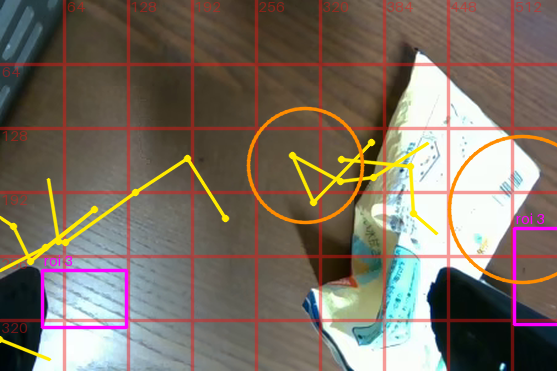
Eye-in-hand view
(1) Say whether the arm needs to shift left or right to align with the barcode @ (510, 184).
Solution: Right, I think.
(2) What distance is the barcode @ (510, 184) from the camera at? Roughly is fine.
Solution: Estimated at 26 centimetres.
